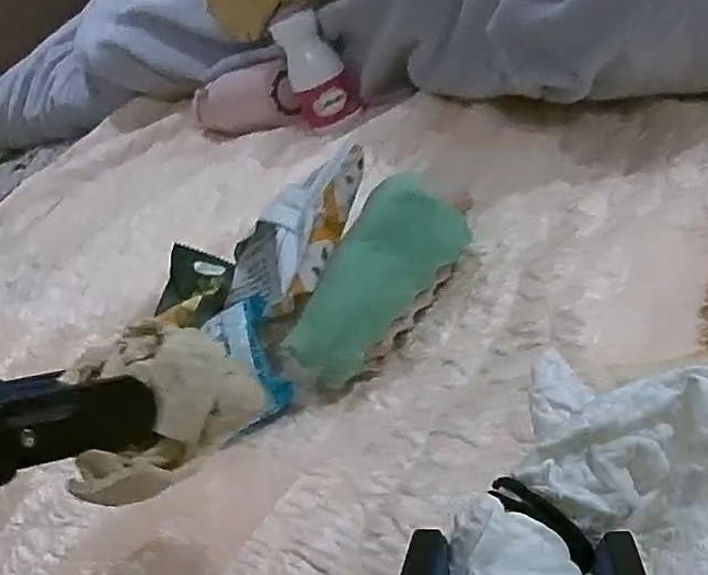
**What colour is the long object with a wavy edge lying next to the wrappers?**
The long object with the wavy edge is green.

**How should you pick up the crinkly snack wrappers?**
Pinch an edge gently and lift slowly.

**Estimate depth: the spot located at 678,460. Report lengths in cm.**
10.9 centimetres

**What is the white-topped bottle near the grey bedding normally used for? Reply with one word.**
Containing

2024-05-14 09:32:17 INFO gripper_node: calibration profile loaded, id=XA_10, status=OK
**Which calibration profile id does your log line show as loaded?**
Profile id XA_10

**Does the gap between the lens and the beige wad located at 185,394 exceed 27 centimetres? True or false?**
False

**Distance from the spot located at 678,460 to the beige wad located at 185,394? Report lengths in cm.**
13.6 centimetres

